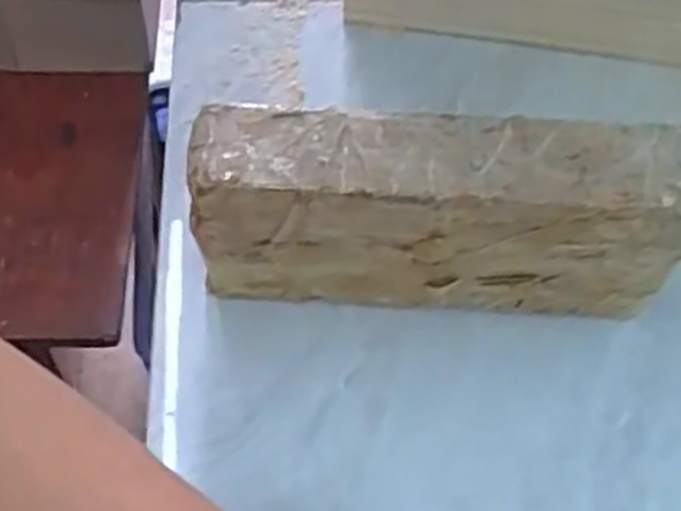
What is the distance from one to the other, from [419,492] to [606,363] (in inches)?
4.31

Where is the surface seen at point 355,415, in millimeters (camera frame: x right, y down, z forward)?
(7, 72, 428)

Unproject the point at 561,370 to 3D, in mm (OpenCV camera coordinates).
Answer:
(103, 53, 441)

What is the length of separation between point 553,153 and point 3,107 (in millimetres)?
579

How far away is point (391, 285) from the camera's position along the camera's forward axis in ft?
1.415

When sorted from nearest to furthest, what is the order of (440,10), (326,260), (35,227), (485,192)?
(485,192)
(326,260)
(440,10)
(35,227)

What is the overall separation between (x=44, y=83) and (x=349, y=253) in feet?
1.680

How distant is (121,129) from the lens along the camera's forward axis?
802mm

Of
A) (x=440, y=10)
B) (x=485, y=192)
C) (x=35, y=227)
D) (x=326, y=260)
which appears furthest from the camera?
(x=35, y=227)

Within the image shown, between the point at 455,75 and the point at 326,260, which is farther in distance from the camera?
the point at 455,75

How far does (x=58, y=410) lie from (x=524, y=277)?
20.8 centimetres

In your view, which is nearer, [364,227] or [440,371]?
[364,227]

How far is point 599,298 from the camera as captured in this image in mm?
431

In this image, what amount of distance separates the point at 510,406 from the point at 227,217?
0.157m

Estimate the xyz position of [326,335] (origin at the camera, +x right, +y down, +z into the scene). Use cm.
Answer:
(-0.7, 3.8, 44.7)

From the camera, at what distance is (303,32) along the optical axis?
53.8cm

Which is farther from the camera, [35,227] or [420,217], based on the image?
[35,227]

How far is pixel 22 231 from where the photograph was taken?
74.9cm

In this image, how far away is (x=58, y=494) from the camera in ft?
0.993

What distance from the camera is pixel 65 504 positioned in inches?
11.90

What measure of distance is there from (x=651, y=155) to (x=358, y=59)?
211 mm

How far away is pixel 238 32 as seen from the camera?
0.543 metres

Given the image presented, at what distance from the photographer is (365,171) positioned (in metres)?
0.370
